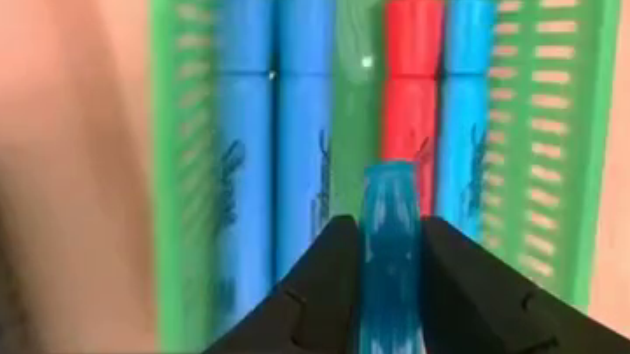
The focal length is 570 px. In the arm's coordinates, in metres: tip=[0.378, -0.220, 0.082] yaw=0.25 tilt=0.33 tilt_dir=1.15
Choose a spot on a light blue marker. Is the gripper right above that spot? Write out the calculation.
Light blue marker: pixel (387, 207)
Going straight down, the gripper lands at: (328, 191)
Error right in the image ≈ -0.005 m, after correcting for the viewing angle (in raw pixels, the point is right of the landing spot)
Error up in the image ≈ 0.009 m, after correcting for the viewing angle (in raw pixels, the point is below the landing spot)
Image right, in the arm's axes = (cos(yaw), sin(yaw)) = (cos(0.25), sin(0.25)) = (0.969, 0.247)
Image up, in the arm's axes = (-sin(yaw), cos(yaw)) = (-0.247, 0.969)
Move = error right * image right + error up * image up = -0.005 * (0.969, 0.247) + 0.009 * (-0.247, 0.969) = (-0.007, 0.007) m
New position = tip + move = (0.378, -0.220) + (-0.007, 0.007) = (0.371, -0.213) m
Distance to move = sqrt((-0.007)^2 + 0.007^2) = 0.010 m
Lined up (within 0.02 m)? 0.010 < 0.02, so yes
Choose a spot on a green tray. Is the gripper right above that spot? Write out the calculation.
Green tray: pixel (566, 92)
Going straight down, the gripper lands at: (328, 191)
Error right in the image ≈ 0.062 m
Error up in the image ≈ 0.030 m
Image right, in the arm's axes = (cos(yaw), sin(yaw)) = (cos(0.25), sin(0.25)) = (0.969, 0.247)
Image up, in the arm's axes = (-sin(yaw), cos(yaw)) = (-0.247, 0.969)
Move = error right * image right + error up * image up = 0.062 * (0.969, 0.247) + 0.030 * (-0.247, 0.969) = (0.053, 0.044) m
New position = tip + move = (0.378, -0.220) + (0.053, 0.044) = (0.431, -0.176) m
Distance to move = sqrt(0.053^2 + 0.044^2) = 0.069 m
Lined up (within 0.02 m)? 0.069 >= 0.02, so no
